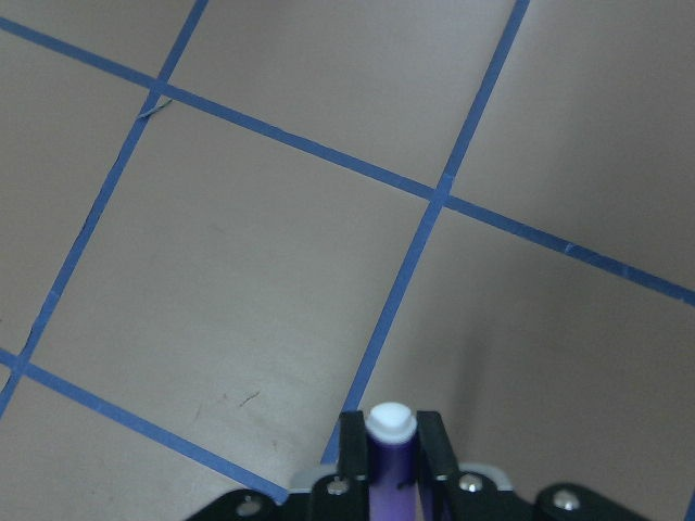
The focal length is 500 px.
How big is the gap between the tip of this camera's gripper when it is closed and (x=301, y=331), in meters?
0.227

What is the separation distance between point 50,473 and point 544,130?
46.0 centimetres

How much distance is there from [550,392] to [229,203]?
28.2cm

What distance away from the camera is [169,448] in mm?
373

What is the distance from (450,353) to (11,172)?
38.6 centimetres

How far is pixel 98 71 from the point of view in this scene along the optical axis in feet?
1.397

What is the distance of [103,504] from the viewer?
0.369 meters

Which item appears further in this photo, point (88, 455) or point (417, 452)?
point (88, 455)

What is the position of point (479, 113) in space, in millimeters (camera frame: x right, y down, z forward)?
(101, -116, 400)

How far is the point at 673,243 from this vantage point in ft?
1.235

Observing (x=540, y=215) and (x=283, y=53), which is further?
(x=283, y=53)

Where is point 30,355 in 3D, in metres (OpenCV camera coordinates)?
(-0.250, 0.075, 0.390)

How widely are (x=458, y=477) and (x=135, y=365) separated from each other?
0.330m

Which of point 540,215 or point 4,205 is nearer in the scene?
point 540,215

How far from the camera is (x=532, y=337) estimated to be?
1.220 feet

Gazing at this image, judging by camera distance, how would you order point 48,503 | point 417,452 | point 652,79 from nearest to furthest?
point 417,452 → point 48,503 → point 652,79

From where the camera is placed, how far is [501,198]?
1.276 ft

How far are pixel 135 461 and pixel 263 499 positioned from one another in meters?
0.316

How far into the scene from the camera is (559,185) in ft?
1.273

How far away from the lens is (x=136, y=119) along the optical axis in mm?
416

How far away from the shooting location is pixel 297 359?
0.379 metres

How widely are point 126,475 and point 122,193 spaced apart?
218 millimetres

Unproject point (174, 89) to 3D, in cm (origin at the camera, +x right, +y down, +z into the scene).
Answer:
(-14.8, -14.2, 41.9)

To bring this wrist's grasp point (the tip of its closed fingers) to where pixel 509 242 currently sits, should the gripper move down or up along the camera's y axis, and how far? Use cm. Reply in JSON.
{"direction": "up", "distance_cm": 7.1}

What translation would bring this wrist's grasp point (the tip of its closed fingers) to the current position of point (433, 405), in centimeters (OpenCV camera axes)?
(4.8, 4.8, 20.7)

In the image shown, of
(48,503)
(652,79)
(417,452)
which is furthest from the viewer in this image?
(652,79)

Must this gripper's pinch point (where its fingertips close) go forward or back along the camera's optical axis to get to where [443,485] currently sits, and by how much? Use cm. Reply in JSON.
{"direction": "back", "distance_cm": 4.3}
